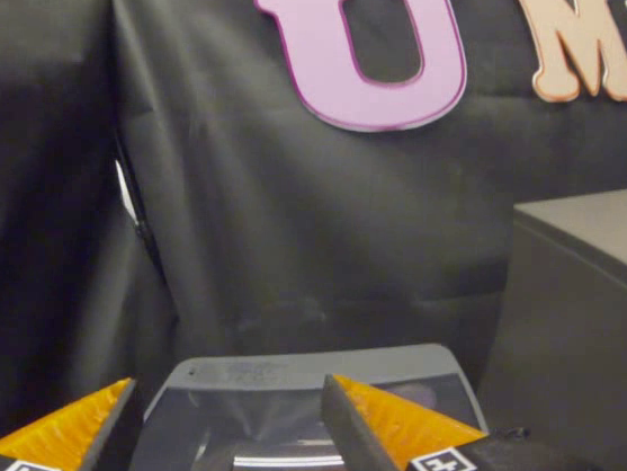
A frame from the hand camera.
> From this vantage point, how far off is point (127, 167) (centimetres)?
31.0 centimetres
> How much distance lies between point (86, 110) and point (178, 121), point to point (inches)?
3.5 inches
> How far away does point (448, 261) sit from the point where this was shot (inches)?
12.8 inches
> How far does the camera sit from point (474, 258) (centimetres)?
32.2 centimetres
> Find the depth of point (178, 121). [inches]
11.3 inches
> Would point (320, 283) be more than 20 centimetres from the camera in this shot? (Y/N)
Y
